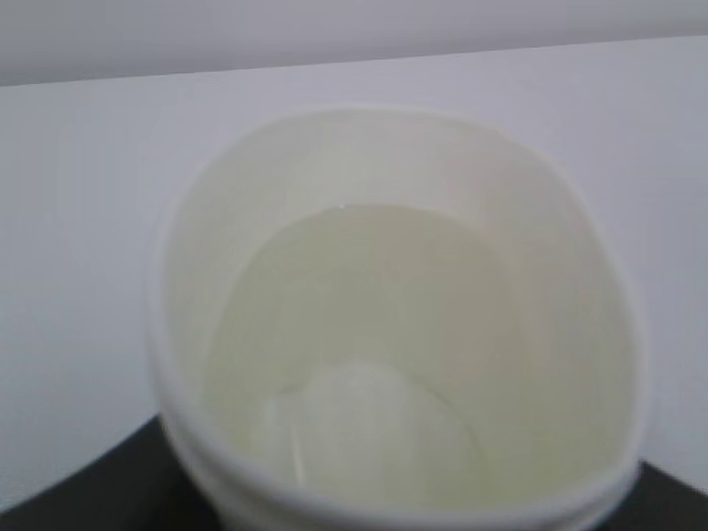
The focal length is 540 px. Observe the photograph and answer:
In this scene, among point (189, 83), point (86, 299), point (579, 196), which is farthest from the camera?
point (189, 83)

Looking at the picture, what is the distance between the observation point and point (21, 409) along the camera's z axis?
5.76 inches

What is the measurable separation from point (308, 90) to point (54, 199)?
0.14 meters

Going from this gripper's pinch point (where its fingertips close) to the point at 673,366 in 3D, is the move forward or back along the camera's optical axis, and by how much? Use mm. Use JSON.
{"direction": "forward", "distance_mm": 37}

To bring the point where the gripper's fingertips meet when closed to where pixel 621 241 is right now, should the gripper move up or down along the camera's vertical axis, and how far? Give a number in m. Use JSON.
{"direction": "up", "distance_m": 0.034}

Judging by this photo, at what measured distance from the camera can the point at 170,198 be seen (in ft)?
0.73

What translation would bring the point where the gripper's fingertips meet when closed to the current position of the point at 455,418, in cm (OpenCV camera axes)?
(2.2, 1.0, 1.1)

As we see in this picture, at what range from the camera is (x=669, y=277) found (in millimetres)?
187

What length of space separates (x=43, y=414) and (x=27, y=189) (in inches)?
4.73

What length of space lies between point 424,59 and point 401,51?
0.122 ft

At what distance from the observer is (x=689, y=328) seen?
6.65 inches

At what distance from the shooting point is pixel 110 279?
0.610 ft

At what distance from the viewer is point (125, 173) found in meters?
0.24

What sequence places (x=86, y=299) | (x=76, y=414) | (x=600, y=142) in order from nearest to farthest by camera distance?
(x=76, y=414)
(x=86, y=299)
(x=600, y=142)

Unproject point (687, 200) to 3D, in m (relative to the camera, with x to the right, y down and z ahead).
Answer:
(0.134, -0.019, 0.222)

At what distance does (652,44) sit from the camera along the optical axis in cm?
36.0

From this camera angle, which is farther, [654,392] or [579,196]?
[579,196]

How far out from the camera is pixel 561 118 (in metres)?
0.28

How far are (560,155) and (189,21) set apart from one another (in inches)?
9.19

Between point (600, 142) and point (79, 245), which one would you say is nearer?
point (79, 245)

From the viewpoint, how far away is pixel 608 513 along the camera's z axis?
63 mm

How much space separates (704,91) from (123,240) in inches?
12.14

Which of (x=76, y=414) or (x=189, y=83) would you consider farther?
(x=189, y=83)

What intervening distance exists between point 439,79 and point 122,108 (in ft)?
0.58

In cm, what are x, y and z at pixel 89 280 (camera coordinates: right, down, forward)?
(-9.0, 1.1, 18.5)

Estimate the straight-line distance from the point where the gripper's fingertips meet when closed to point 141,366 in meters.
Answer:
0.07

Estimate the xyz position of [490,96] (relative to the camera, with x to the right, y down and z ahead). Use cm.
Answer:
(7.5, -8.3, 29.9)
